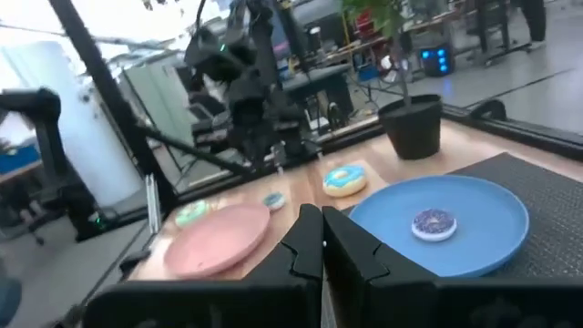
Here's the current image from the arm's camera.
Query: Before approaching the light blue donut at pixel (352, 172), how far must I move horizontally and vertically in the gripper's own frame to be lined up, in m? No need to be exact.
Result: 0.10 meters to the right, 0.14 meters down.
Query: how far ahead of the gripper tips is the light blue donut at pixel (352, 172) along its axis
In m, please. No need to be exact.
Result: About 0.41 meters.
